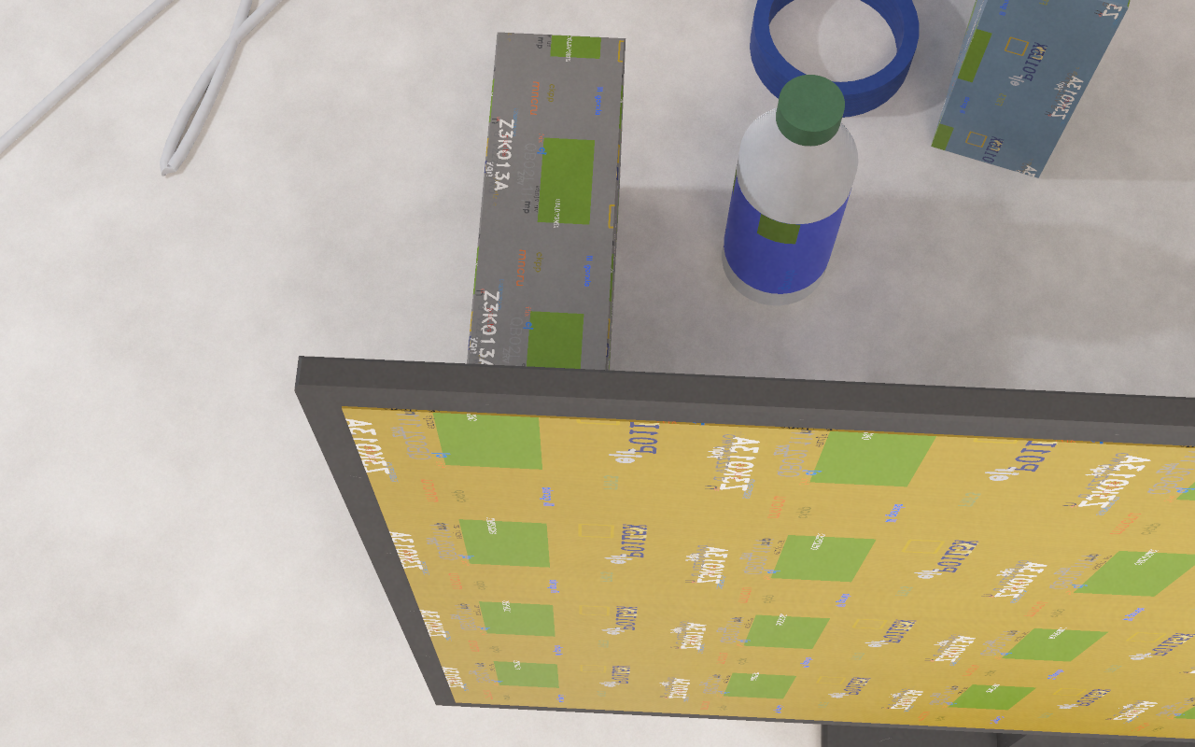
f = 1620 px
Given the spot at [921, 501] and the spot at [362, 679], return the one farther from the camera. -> The spot at [362, 679].
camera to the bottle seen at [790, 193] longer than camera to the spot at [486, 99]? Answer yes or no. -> No.
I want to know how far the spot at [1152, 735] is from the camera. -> 65.0 cm.
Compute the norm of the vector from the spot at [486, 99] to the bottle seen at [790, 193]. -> 22.8 cm.
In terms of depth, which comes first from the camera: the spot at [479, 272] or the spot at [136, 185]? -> The spot at [479, 272].
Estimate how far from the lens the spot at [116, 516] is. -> 81.8 cm.
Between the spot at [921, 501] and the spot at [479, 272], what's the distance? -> 35.4 cm.
